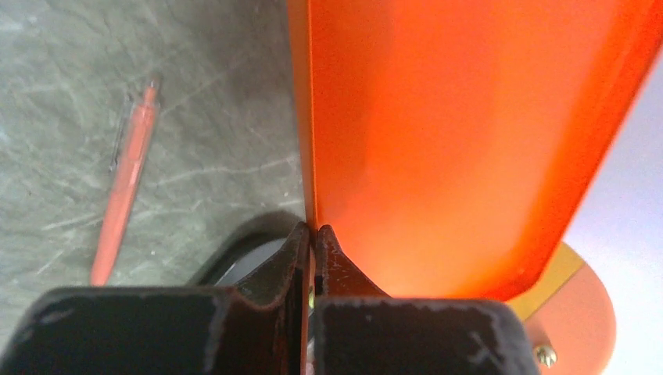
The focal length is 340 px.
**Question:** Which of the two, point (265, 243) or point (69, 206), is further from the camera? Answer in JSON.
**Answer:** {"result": "point (265, 243)"}

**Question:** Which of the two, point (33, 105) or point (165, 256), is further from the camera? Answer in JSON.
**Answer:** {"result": "point (165, 256)"}

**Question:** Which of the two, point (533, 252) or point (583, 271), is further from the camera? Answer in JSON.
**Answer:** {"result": "point (583, 271)"}

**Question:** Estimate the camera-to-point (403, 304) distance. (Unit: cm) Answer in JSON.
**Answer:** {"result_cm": 3.4}

